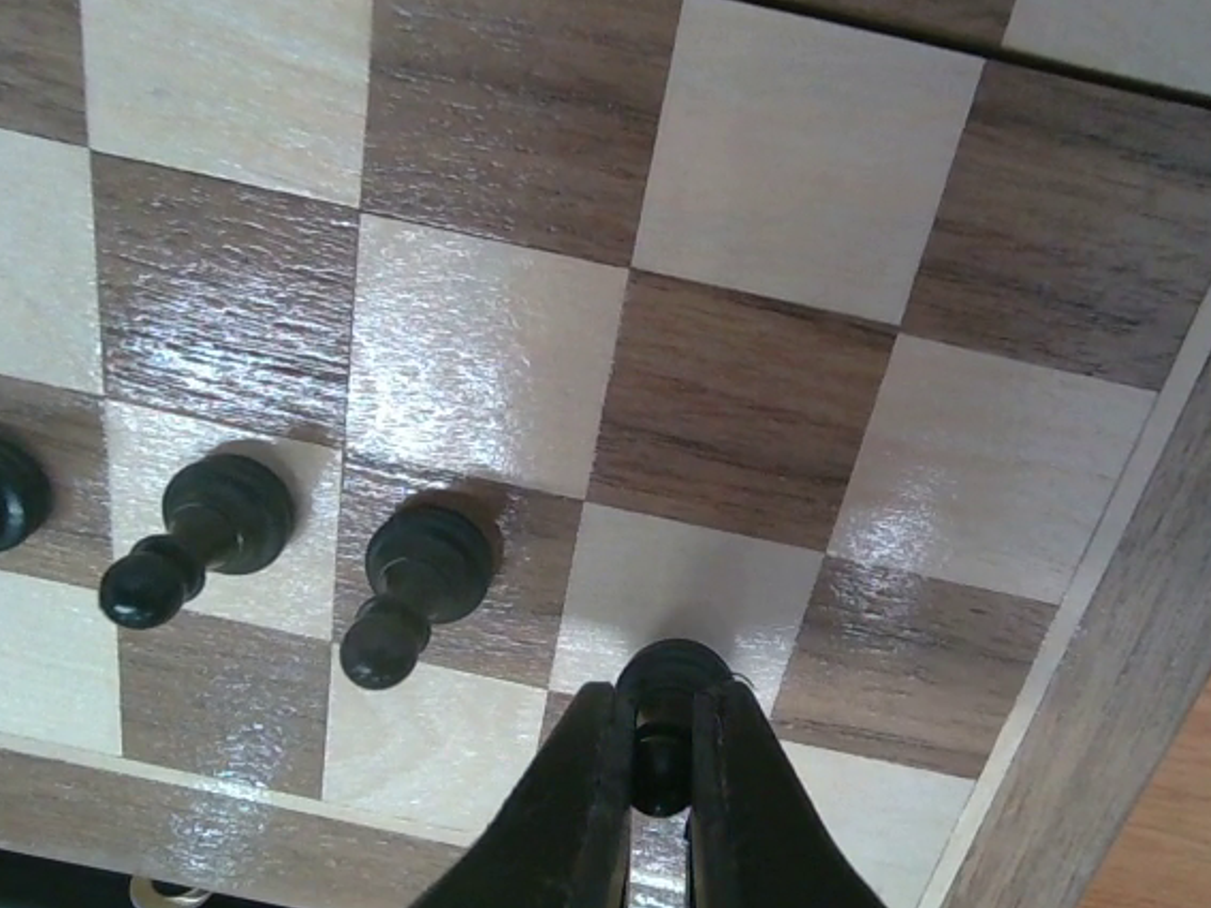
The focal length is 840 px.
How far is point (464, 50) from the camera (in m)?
0.086
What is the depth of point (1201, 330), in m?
0.091
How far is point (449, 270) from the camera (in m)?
0.094
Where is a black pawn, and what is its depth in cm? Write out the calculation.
Pixel: (227, 509)
Endpoints: (101, 586), (282, 485)
Apparent size = √((282 − 101)² + (586 − 485)²) = 207 px
Actual size ≈ 2.3 cm
Depth = focal length × actual size / apparent size = 840 × 2.3 / 207 = 9.3 cm
